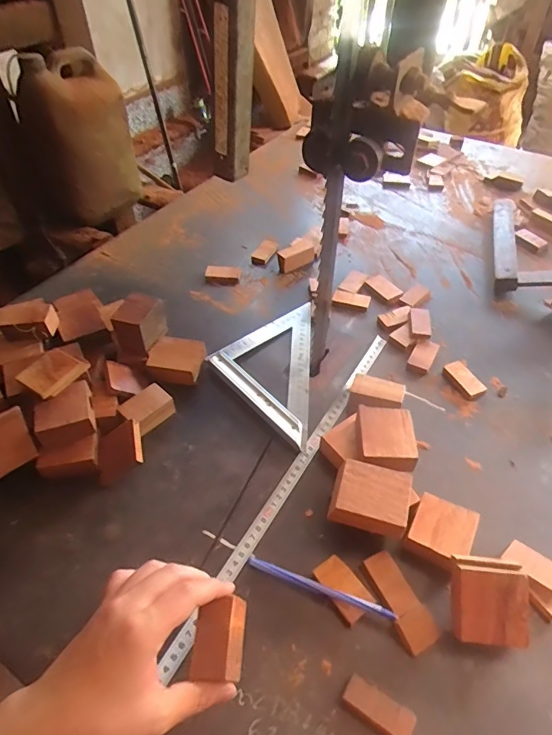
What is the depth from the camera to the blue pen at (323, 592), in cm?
42.0
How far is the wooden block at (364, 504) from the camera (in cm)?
44.1
